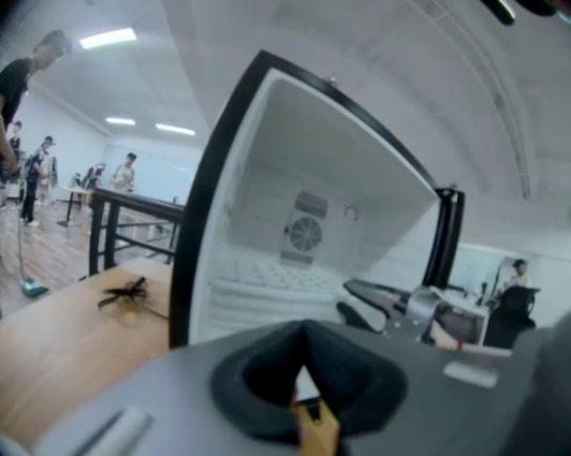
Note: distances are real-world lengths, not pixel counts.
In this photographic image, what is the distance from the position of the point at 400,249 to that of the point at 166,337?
21.69 inches

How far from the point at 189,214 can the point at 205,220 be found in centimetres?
1.4

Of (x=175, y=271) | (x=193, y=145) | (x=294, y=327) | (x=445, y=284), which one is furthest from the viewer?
(x=193, y=145)

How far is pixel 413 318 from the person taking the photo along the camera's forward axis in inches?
4.42

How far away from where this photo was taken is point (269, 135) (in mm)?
230

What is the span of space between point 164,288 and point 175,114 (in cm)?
393.6

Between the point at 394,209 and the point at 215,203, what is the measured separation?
37.8 cm

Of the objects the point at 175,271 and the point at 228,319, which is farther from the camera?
the point at 228,319

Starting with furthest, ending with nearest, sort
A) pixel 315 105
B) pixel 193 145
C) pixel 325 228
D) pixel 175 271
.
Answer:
pixel 193 145, pixel 325 228, pixel 315 105, pixel 175 271

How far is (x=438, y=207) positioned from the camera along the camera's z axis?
24.4cm

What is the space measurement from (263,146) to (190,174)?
4.078 meters

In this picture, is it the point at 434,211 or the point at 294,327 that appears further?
the point at 434,211

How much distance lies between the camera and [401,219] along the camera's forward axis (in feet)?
1.024

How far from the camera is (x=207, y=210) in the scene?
125 millimetres

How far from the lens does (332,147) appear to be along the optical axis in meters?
0.224

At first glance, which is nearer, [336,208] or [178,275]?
[178,275]

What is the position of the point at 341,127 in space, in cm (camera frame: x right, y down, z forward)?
(6.7, -12.6, 17.7)

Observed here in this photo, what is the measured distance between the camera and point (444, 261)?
220 mm

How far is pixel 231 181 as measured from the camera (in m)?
0.144

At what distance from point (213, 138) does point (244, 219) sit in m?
0.218

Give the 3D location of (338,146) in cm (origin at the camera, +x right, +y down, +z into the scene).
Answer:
(7.5, -12.0, 21.6)

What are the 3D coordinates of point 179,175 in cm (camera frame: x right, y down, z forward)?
(-247.5, -125.2, 343.0)

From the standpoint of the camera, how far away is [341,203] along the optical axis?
40.2 cm
